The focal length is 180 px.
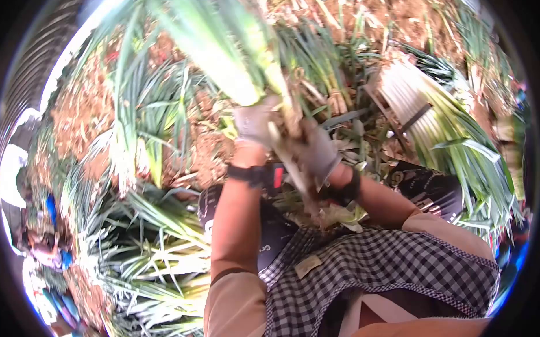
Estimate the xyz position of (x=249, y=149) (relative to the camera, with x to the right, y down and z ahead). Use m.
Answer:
(-0.033, -0.030, 0.286)

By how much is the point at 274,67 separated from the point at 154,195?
0.884m

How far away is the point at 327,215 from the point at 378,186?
0.185 m

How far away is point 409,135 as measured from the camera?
572 mm

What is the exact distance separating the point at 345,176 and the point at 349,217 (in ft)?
0.593

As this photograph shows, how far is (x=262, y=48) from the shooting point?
0.324m

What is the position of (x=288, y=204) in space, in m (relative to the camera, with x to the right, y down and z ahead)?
(0.071, 0.134, 0.656)

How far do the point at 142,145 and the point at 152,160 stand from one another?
0.405 feet

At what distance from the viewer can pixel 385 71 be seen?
535mm

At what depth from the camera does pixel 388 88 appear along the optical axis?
22.44 inches

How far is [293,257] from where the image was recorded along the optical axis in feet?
1.223

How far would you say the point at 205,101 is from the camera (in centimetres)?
98.4

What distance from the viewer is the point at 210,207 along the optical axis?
338 millimetres

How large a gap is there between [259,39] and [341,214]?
0.484 m

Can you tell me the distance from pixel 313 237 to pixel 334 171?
0.193m

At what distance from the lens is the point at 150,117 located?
872mm

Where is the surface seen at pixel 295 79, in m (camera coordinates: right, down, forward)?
(0.123, -0.428, 0.773)

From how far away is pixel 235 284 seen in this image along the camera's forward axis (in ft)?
0.703
